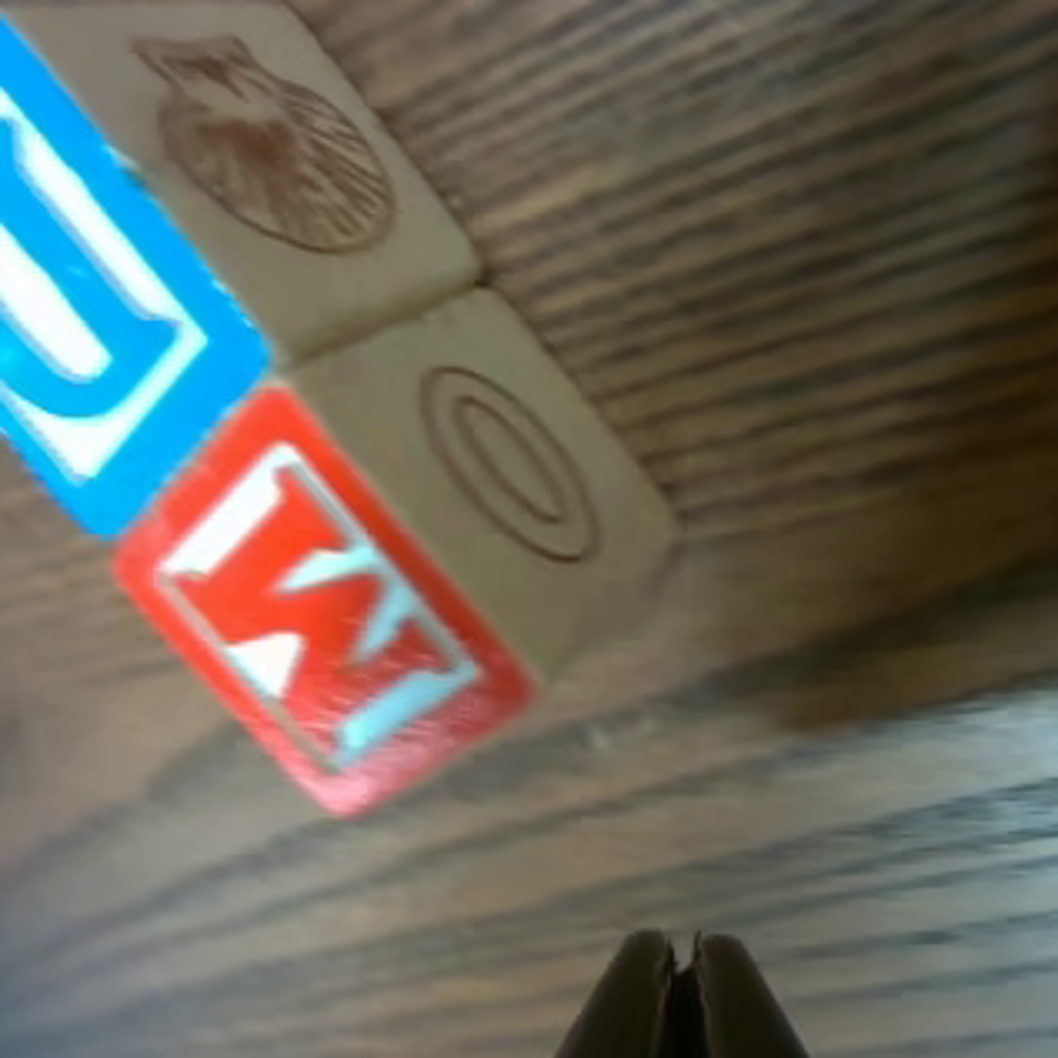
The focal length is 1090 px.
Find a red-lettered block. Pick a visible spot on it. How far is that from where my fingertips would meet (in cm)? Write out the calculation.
Where the fingertips would meet: pixel (674, 993), depth ≈ 9.5 cm
Red-lettered block: pixel (275, 572), depth ≈ 8.4 cm
Ahead = object depth - fingertip depth = 8.4 - 9.5 = -1.1 cm
Right of the fingertips ≈ -3.1 cm
Down from the fingertips ≈ -3.7 cm
Total distance = √(ahead² + right² + down²) = √((-1.1)² + (-3.1)² + (-3.7)²) = 5.0 cm
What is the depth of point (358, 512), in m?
0.079
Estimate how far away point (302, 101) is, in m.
0.091
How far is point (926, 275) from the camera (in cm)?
8.7
